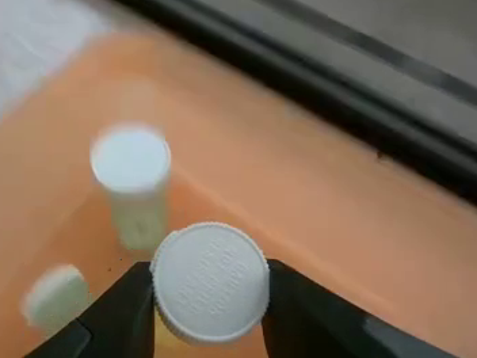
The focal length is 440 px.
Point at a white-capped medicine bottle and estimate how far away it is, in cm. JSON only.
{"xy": [209, 282], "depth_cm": 10.3}
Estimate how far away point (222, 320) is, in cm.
9.9
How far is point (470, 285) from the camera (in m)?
0.19
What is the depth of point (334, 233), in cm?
20.0
